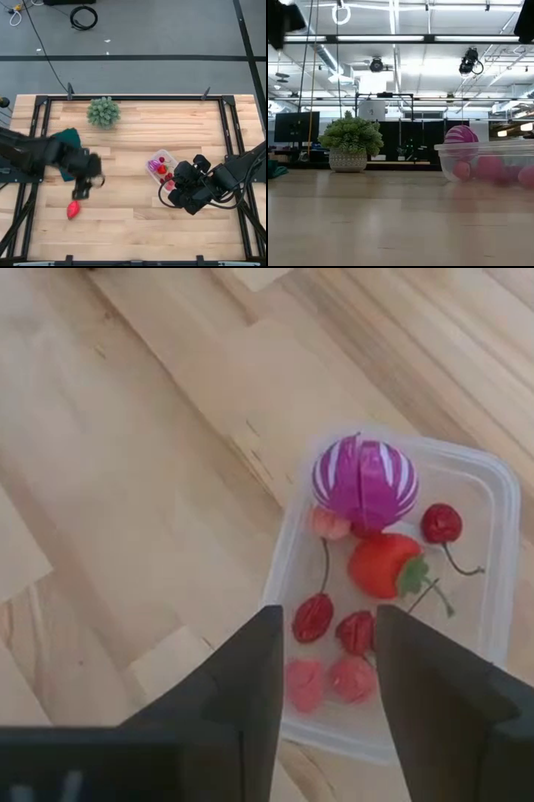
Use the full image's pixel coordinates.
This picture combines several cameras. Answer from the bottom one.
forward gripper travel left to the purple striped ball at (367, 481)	0.138m.
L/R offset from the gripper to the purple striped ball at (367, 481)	Right 0.027m.
